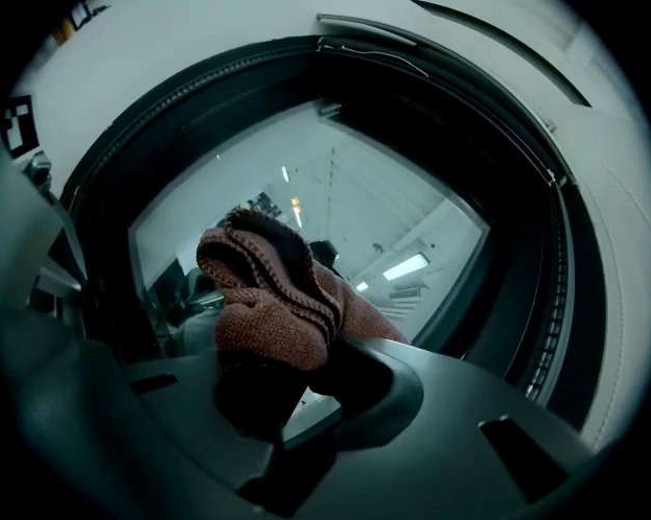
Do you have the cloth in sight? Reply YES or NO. YES
